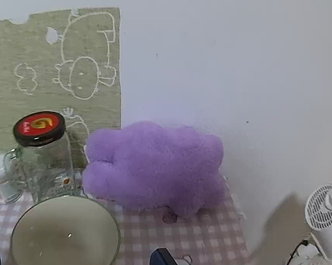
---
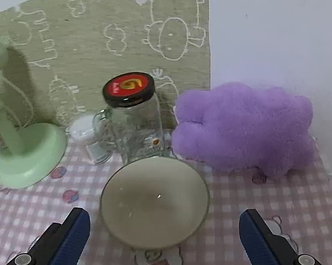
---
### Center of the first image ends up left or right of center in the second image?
right

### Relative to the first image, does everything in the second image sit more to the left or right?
right

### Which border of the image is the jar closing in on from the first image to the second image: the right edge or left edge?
right edge

